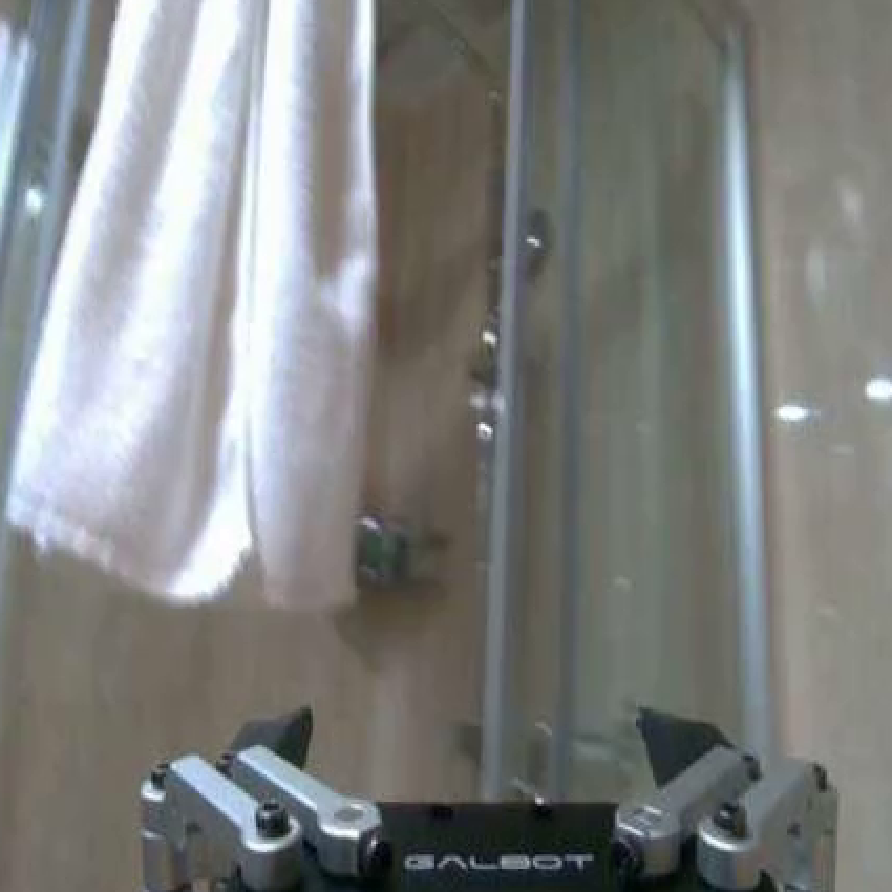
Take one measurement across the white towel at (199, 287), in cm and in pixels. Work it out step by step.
Physical size ≈ 21.8 cm
Edge pixels: (55, 277), (371, 301)
Size in the image = √((371 - 55)² + (301 - 277)²) = 317 px
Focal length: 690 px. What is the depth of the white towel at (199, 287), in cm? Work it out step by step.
Depth = focal length · physical size / size in the image = 690 · 21.8 / 317 = 47.5 cm
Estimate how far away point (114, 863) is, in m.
1.141
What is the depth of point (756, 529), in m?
0.845
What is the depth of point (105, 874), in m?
1.131
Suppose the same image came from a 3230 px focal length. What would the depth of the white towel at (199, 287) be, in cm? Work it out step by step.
Depth = focal length · physical size / size in the image = 3230 · 21.8 / 317 = 222.1 cm
